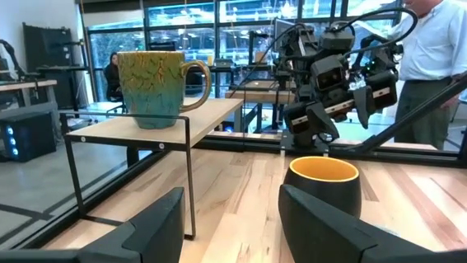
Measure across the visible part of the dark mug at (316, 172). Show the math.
Real size ≈ 9.5 cm
Edges: (292, 161), (361, 194)
Size in pixels = √((361 - 292)² + (194 - 161)²) = 76 px
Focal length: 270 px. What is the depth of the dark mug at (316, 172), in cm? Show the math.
Depth = focal length · real size / size in pixels = 270 · 9.5 / 76 = 33.8 cm
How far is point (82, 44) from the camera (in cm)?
382.6
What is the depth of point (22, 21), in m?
3.476
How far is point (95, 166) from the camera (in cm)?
272.1
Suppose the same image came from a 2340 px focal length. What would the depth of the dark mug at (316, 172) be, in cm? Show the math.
Depth = focal length · real size / size in pixels = 2340 · 9.5 / 76 = 292.5 cm
